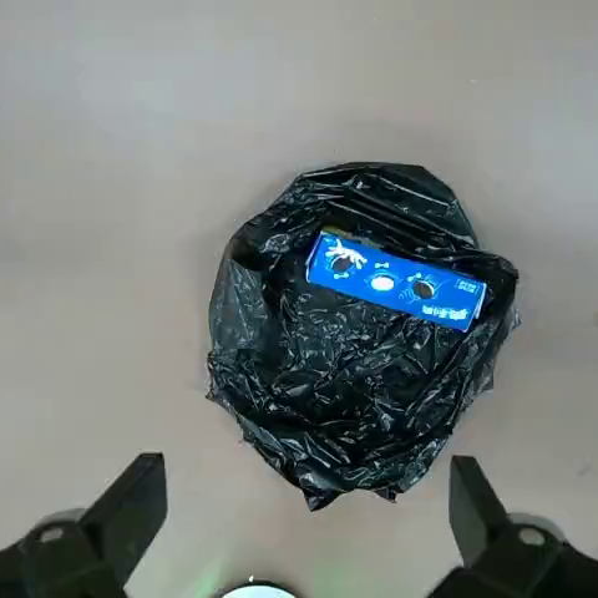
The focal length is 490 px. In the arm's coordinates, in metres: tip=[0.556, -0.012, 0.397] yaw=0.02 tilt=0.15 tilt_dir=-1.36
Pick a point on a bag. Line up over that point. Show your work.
Bag: at (348, 385)
Spot straight below the gripper: (323, 266)
Gap right in the image: about 0.026 m
Gap up in the image: about -0.156 m
Image right, in the arm's axes = (cos(yaw), sin(yaw)) = (cos(0.02), sin(0.02)) = (1.000, 0.020)
Image up, in the arm's axes = (-sin(yaw), cos(yaw)) = (-0.020, 1.000)
Move = gap right * image right + gap up * image up = 0.026 * (1.000, 0.020) + (-0.156) * (-0.020, 1.000) = (0.029, -0.155) m
Goal = tip + move = (0.556, -0.012) + (0.029, -0.155) = (0.585, -0.167) m
Length of the move = sqrt(0.029^2 + (-0.155)^2) = 0.158 m
Lined up before moving (within 0.02 m)? 0.158 >= 0.02, so no
